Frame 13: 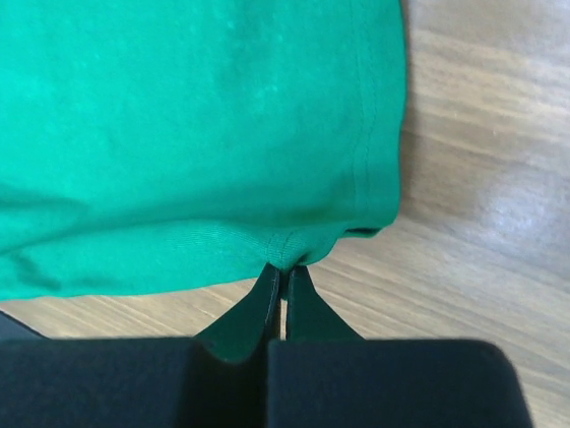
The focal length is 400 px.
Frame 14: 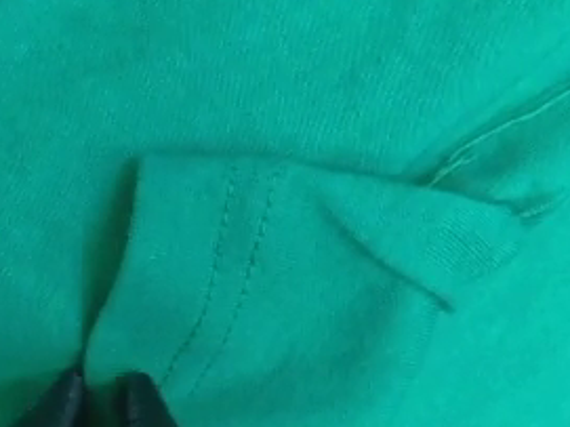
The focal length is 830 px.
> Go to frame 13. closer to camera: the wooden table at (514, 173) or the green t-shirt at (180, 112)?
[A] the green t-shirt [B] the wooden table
B
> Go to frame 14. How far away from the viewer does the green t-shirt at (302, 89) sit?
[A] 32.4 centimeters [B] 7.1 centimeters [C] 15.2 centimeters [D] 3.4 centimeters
C
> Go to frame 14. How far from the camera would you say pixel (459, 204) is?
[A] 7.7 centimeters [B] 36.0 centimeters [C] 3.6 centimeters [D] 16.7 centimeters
D
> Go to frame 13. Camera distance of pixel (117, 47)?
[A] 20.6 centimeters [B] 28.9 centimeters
A
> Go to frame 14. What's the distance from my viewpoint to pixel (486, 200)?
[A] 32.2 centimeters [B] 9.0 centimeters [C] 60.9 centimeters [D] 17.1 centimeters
D
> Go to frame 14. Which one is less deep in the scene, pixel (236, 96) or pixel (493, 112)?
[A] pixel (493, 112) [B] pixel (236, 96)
B
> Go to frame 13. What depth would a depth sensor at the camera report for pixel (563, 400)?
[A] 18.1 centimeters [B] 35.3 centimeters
A
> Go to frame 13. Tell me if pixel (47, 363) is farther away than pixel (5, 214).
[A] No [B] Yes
A
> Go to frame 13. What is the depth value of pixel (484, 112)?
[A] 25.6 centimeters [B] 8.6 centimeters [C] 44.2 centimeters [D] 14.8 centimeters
D
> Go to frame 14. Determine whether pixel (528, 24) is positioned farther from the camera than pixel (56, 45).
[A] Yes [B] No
A
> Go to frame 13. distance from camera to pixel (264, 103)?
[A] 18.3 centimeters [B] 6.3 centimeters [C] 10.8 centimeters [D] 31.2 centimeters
A
